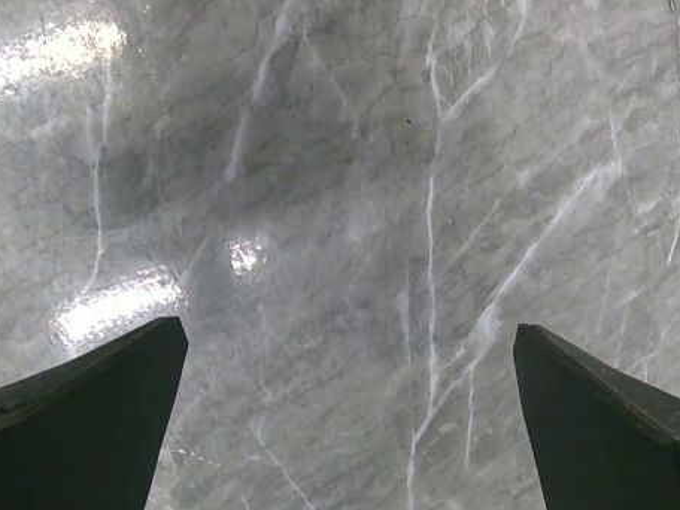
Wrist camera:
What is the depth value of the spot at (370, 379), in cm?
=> 25.5 centimetres
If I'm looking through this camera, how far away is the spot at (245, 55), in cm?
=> 19.9 centimetres
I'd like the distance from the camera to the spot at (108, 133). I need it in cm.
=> 19.7 centimetres
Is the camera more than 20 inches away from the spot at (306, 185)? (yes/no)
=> no
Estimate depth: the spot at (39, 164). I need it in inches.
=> 7.7 inches
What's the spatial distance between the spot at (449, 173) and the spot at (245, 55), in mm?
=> 90 millimetres
